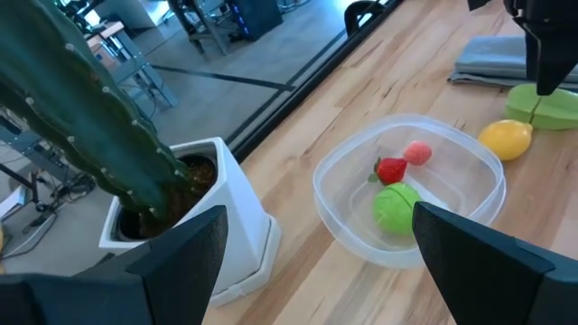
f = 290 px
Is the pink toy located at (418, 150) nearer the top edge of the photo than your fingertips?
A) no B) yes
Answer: B)
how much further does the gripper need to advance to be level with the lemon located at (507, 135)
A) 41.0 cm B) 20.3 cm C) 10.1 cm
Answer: B)
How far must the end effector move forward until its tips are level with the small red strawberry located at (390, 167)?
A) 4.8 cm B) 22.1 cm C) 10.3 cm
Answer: B)
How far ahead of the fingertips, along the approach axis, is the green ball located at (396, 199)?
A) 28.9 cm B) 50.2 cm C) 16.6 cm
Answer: C)
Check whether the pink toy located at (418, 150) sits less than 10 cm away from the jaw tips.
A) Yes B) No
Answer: B)
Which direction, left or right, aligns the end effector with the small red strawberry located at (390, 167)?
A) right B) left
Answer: A)
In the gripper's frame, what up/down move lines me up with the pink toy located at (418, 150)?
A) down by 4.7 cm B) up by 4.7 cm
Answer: A)
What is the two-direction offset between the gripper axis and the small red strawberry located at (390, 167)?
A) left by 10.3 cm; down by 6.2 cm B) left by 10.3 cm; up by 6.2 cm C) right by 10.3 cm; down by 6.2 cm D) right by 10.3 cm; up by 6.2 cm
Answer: C)
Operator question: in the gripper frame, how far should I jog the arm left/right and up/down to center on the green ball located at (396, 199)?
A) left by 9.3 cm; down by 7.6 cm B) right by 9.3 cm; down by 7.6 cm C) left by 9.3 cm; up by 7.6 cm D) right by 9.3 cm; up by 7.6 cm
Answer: B)
